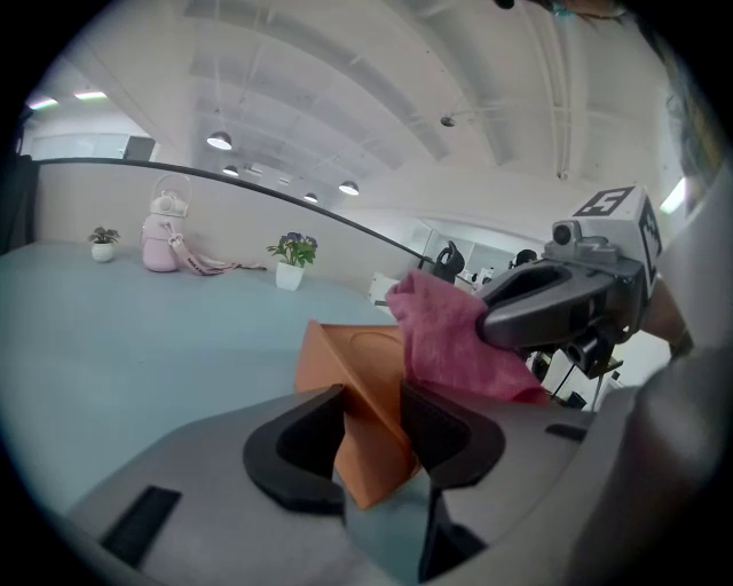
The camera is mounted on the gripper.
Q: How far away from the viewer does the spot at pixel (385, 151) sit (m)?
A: 3.39 m
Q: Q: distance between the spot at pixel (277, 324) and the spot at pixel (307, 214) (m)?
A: 0.44 m
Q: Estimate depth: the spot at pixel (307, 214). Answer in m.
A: 0.55 m
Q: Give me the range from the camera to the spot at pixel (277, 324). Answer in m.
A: 0.27 m
